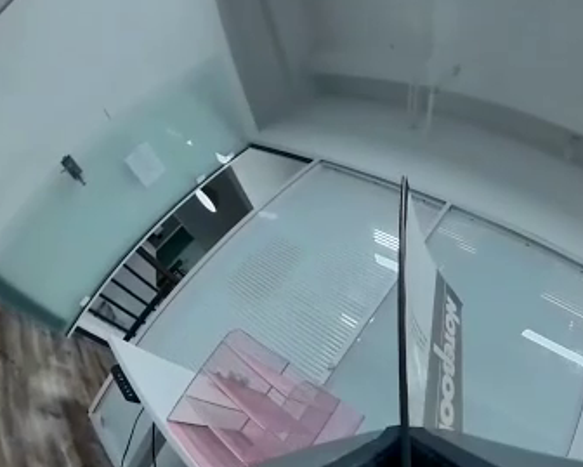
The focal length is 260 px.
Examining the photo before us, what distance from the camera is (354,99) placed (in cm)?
275.8

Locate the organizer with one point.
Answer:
[259,401]

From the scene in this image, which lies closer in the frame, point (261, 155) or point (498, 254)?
point (498, 254)

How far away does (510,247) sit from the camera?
1.07m

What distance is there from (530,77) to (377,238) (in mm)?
1630

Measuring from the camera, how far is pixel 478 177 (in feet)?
4.81

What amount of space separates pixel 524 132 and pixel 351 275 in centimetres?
182.9

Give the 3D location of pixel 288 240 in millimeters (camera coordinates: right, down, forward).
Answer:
(-17, 41, 1658)

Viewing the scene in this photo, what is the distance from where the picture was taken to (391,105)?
2438 millimetres

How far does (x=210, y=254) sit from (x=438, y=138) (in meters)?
1.89

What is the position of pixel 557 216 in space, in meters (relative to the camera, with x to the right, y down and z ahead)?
(1.543, -0.203, 1.054)

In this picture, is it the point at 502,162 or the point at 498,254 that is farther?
the point at 502,162

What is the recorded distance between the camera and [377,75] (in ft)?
7.66

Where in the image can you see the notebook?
(443, 360)

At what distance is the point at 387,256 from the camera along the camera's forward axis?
1.34 metres

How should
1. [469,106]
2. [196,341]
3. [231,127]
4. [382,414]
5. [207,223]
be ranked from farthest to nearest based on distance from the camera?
[207,223] > [231,127] > [469,106] > [196,341] > [382,414]

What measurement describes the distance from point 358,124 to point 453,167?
3.432ft

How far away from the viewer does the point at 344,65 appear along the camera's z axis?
2542 mm

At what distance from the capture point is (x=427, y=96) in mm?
2042
